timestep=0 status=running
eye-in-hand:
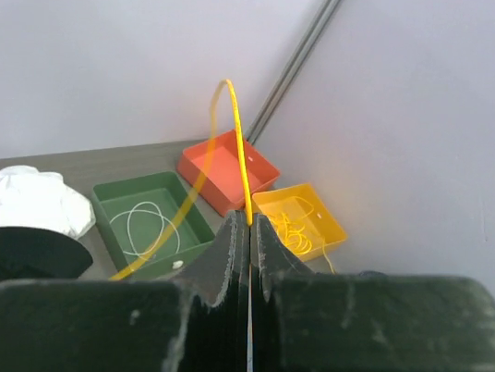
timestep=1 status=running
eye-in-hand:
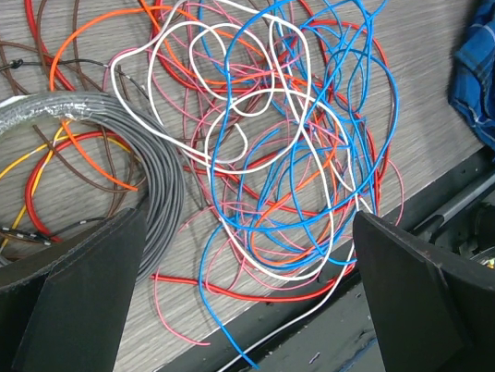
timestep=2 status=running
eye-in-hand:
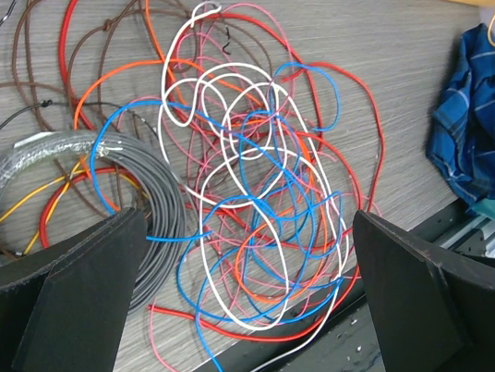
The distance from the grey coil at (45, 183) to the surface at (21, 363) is 160 mm.
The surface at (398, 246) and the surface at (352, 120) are 291 mm apart.
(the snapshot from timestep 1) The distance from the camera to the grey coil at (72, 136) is 201 mm.
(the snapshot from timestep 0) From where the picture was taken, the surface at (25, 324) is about 32 mm away.
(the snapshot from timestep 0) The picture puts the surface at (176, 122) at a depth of 896 mm.
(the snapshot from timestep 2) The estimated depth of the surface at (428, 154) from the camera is 450 mm.
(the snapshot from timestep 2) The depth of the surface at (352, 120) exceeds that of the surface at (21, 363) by 300 mm.
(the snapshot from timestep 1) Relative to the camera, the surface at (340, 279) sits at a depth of 330 mm.
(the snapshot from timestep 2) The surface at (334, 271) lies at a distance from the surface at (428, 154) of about 216 mm.
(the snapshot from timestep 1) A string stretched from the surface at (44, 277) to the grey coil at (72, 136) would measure 140 mm.
